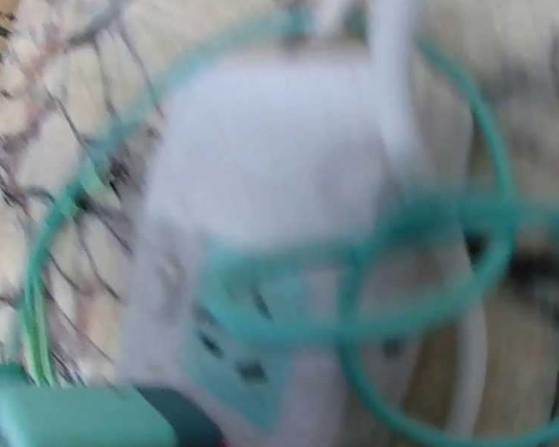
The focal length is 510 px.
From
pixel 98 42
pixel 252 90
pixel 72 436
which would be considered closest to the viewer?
pixel 72 436

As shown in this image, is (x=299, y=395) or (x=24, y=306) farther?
(x=24, y=306)

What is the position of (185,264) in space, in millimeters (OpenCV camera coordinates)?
(-23, 10, 120)

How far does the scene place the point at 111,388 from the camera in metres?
0.103

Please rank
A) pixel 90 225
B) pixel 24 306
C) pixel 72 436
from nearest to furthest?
pixel 72 436, pixel 90 225, pixel 24 306

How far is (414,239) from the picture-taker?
88 mm

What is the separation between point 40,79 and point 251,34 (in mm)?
241

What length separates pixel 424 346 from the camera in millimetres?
107

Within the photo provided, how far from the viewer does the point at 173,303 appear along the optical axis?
121 millimetres

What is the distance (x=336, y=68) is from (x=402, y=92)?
1.6 cm

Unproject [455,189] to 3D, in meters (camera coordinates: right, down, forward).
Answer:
(0.037, -0.007, 0.102)

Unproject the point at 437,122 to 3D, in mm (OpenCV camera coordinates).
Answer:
(32, -20, 97)

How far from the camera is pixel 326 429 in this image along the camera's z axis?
0.087 metres

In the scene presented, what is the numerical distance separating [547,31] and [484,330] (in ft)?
0.218

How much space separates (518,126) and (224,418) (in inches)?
3.48

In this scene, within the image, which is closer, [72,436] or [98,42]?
[72,436]

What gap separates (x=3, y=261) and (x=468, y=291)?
1.127 ft

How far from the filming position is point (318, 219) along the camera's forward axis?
0.304 feet

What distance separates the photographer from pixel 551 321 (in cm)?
8.8

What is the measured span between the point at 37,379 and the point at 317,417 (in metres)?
0.236

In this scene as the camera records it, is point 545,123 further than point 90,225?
No

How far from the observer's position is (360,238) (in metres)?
0.086

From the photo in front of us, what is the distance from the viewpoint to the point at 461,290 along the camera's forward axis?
0.316 ft
